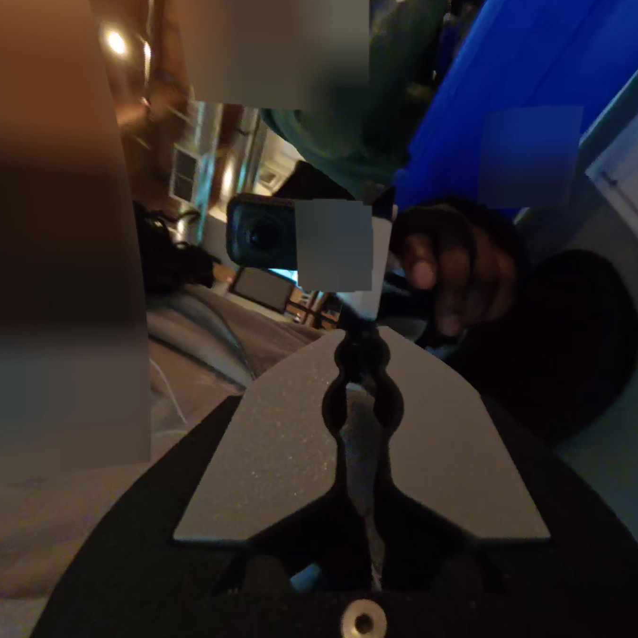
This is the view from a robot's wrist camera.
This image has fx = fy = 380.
Question: The surface at 365,579 or the surface at 581,470: which one is nearer the camera?
Answer: the surface at 581,470

Question: Estimate how far from the lens the surface at 631,37 is. (Unit: inches) A rough figure will do.
Answer: 9 inches

Question: depth from camera for the surface at 619,499
(Unit: inches) A rough figure will do.
Answer: 5 inches

Question: At what distance from the camera does the surface at 562,438 appear? (Unit: inches) A rough figure will do.
Answer: 7 inches

Question: How far does the surface at 209,130 lie from the point of view of this shot? (Unit: inches) A rough figure will do.
Answer: 202 inches

Question: What distance separates the surface at 396,318 from the camera? (Unit: inches) A rough figure will do.
Answer: 8 inches

Question: Calculate the distance from the surface at 396,318 to the surface at 581,470. (Unit: inches) A rough figure will do.
Answer: 5 inches

